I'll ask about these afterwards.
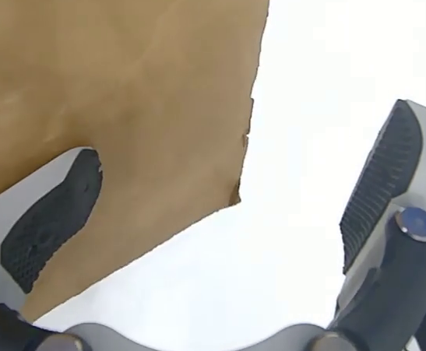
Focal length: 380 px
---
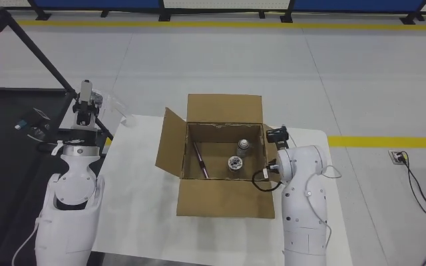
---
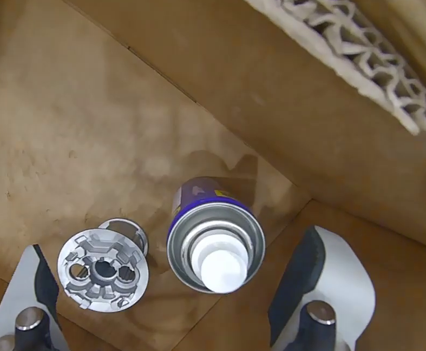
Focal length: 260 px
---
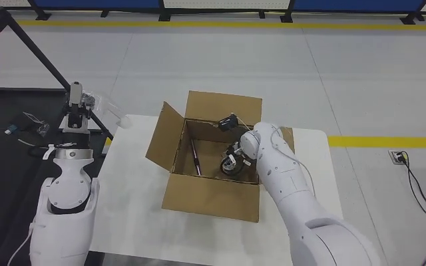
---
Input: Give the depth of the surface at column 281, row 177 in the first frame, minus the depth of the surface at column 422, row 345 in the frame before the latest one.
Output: 0.236 meters
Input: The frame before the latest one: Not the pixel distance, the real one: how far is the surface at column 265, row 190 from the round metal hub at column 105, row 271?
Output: 0.132 meters
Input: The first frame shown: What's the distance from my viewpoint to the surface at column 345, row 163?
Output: 0.329 meters
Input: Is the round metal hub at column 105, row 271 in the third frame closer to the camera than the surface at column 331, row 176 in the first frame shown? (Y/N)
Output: Y
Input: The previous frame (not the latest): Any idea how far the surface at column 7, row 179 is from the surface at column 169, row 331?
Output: 0.192 meters
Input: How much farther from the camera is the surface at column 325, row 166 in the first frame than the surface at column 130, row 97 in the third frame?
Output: 0.135 meters
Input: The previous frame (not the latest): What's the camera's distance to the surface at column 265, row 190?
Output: 0.212 meters
